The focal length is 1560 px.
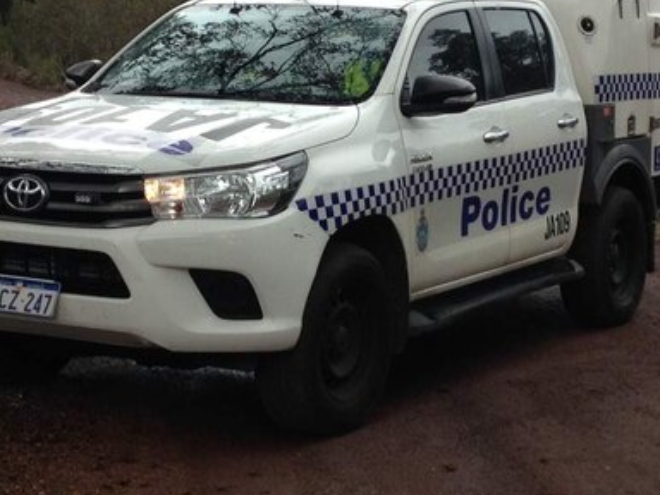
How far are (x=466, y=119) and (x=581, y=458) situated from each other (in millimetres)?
1876

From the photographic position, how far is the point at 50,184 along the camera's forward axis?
6222mm

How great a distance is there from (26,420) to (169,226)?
4.18 ft

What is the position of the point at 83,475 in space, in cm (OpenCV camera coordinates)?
(-97, 89, 608)

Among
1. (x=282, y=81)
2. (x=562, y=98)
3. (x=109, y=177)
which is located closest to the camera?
(x=109, y=177)

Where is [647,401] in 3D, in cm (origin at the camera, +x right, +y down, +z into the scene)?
(154, 75, 759)

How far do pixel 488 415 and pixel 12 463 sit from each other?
90.4 inches

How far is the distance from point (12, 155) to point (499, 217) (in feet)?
8.77

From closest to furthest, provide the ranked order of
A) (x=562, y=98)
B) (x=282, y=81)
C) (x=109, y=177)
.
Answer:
(x=109, y=177), (x=282, y=81), (x=562, y=98)

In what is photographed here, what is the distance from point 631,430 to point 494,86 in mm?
1971

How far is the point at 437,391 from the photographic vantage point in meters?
7.73

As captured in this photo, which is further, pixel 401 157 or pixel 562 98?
pixel 562 98

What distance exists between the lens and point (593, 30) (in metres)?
9.07

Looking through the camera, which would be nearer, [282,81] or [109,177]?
[109,177]

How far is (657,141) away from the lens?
9.79 m

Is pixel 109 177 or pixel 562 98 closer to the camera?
pixel 109 177

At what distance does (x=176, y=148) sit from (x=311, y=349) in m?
1.00

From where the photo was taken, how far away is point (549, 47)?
28.3ft

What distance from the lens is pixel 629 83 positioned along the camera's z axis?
936 cm

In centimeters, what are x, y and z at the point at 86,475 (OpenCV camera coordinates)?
(-96, 89, 609)

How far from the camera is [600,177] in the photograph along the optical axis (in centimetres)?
891

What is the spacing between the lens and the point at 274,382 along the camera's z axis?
21.1ft

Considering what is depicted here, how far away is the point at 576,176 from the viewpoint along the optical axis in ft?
28.6
